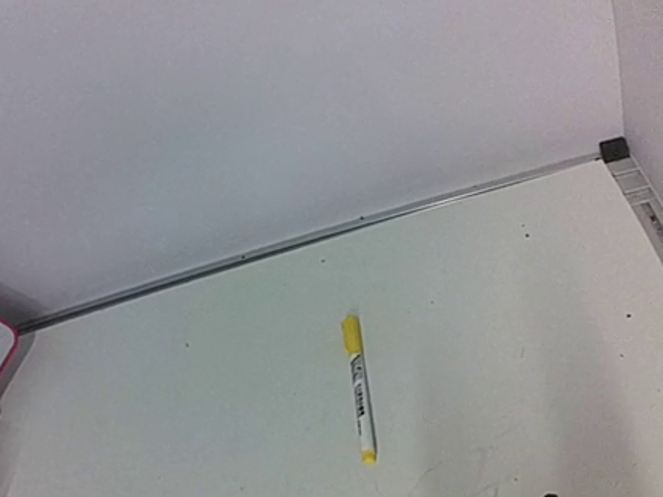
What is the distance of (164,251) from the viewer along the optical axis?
654 millimetres

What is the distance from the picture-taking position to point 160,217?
61.4 cm

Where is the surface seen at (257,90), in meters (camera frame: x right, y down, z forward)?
(-0.070, -0.153, 0.499)

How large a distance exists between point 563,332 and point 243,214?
1.217ft

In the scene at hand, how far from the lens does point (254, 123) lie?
0.53 metres

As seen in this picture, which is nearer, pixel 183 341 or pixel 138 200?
pixel 183 341

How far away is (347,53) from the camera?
0.47m

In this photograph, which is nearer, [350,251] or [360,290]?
[360,290]

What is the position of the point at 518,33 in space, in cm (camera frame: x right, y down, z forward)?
(17.2, -19.9, 44.6)

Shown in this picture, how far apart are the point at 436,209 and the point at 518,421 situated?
0.817 ft

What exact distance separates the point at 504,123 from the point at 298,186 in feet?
0.75

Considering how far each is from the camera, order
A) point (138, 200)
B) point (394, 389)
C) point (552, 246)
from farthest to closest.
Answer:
1. point (138, 200)
2. point (552, 246)
3. point (394, 389)

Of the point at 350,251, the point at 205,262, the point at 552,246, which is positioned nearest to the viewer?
the point at 552,246

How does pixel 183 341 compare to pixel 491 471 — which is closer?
pixel 491 471

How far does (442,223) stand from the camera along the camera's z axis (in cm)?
52.4

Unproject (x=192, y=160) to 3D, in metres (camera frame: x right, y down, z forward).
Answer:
(-0.148, -0.096, 0.557)

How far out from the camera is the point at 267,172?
565 mm

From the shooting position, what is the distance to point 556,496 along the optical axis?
30.2 centimetres

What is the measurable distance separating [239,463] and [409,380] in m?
0.16

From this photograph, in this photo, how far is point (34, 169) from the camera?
0.56 metres

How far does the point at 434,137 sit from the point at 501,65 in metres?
0.10

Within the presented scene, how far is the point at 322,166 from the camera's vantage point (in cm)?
55.9

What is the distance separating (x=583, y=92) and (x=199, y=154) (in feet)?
1.32
